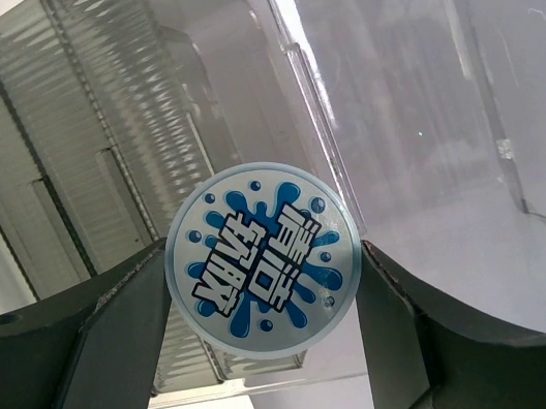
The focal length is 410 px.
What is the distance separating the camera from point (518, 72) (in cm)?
33.9

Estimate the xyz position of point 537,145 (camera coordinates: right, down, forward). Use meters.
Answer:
(0.233, -0.052, 0.348)

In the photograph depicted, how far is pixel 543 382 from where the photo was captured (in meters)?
0.046

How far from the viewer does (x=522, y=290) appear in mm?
383

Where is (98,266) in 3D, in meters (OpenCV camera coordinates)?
(-0.107, 0.038, 0.249)

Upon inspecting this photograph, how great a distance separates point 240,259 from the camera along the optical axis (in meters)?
0.126

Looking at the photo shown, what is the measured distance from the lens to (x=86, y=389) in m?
0.081

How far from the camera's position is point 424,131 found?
0.371 metres

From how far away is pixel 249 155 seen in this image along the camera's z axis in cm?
38.7

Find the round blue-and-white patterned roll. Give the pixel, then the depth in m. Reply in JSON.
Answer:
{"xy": [263, 254], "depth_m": 0.126}

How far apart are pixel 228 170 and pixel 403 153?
0.289m

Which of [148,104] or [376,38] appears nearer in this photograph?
[148,104]

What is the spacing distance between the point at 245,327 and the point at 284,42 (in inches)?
12.31

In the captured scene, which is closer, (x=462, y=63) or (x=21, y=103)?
(x=21, y=103)

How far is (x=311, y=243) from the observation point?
126 millimetres

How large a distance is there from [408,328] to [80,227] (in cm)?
21.5

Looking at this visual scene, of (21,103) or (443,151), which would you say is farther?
(443,151)

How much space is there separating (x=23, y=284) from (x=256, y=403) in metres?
0.333
